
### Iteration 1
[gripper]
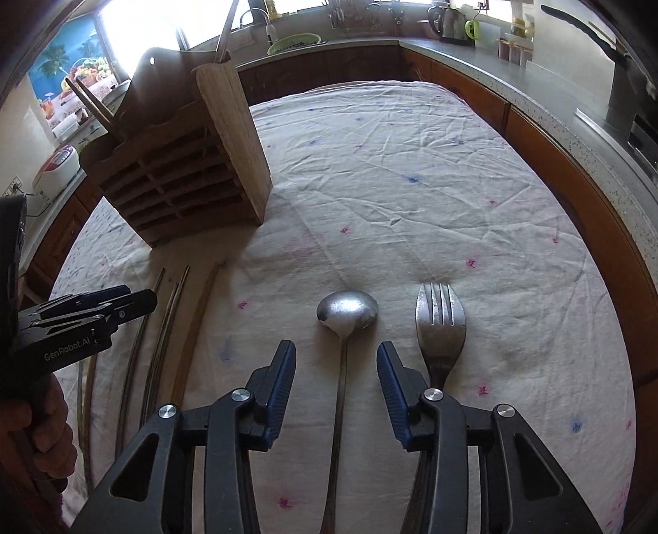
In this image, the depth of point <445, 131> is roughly 0.246 meters.
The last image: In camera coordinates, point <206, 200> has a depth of 0.179 meters.

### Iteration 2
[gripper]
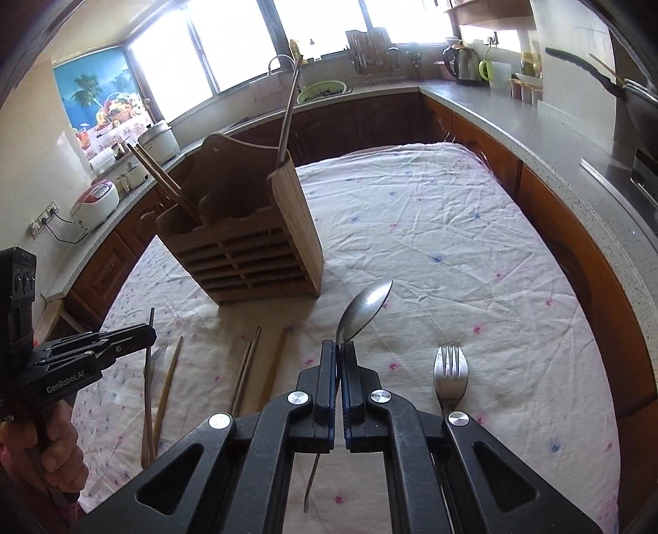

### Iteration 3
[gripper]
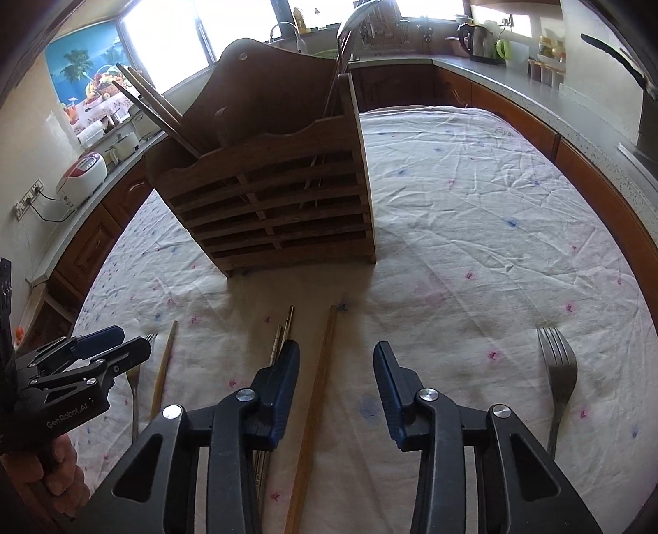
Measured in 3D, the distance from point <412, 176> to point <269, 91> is 0.180 meters.
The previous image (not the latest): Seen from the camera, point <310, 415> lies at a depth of 0.077 meters.
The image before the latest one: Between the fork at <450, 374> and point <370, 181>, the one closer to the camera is the fork at <450, 374>.
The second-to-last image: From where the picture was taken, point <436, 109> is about 0.804 meters away.
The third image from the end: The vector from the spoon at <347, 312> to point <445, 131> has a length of 0.258 meters.
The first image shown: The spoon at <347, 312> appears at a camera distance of 0.143 meters.
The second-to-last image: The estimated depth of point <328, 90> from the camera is 1.233 meters.
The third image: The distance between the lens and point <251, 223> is 0.172 meters.
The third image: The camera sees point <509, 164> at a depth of 0.242 meters.
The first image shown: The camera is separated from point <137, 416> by 0.127 meters.
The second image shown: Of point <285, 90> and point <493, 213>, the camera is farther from point <285, 90>.
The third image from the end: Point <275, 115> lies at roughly 0.351 meters from the camera.
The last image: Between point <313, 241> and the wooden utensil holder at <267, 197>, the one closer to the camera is the wooden utensil holder at <267, 197>.
